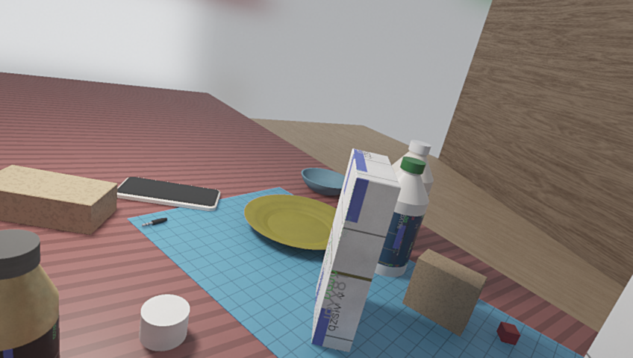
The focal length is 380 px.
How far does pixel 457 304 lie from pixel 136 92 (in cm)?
112.0

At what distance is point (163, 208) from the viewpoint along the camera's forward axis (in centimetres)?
54.5

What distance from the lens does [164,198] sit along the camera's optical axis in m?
0.555

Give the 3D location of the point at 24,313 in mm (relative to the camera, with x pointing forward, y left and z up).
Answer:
(208, 159, -73)

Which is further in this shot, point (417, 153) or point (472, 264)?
point (472, 264)

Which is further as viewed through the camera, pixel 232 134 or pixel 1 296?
pixel 232 134

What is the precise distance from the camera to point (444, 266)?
0.425 metres

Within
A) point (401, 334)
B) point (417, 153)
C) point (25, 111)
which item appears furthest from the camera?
point (25, 111)

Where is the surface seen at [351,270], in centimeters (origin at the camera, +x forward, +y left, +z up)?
(33.3, -3.1, -8.0)

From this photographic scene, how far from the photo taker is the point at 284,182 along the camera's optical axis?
0.743 metres

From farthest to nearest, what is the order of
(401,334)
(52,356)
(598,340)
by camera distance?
(401,334), (598,340), (52,356)

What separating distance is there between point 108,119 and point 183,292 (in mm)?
634

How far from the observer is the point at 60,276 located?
0.376 metres

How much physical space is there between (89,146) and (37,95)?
368 millimetres

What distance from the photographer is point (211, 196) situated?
59.3 centimetres

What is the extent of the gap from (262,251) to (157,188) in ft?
0.677

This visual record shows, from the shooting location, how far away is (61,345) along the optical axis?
30.5 centimetres

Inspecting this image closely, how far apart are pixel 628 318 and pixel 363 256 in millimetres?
189

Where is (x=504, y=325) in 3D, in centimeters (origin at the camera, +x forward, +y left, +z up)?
(42.9, -21.1, -16.5)

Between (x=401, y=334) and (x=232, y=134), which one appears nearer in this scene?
(x=401, y=334)

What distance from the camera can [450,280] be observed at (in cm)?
41.5

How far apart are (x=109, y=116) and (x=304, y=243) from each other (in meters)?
0.635

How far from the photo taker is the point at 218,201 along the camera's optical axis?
23.60 inches
